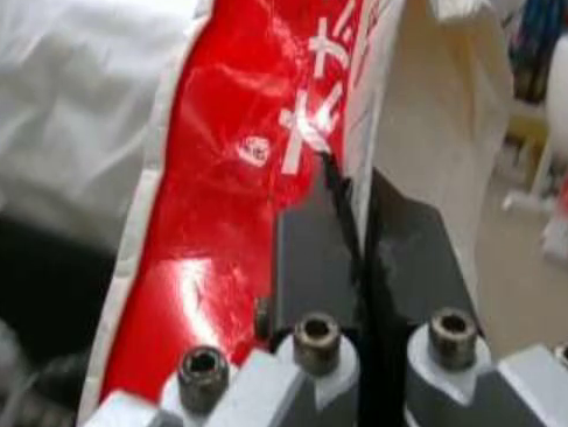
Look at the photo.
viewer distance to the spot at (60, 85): 66.3 cm
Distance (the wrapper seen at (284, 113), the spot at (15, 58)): 60.1 cm
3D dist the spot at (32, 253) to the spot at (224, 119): 61.2 cm
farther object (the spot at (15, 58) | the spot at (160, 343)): The spot at (15, 58)
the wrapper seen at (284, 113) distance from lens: 15.9 cm
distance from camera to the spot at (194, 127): 16.6 cm
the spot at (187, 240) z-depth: 15.8 cm
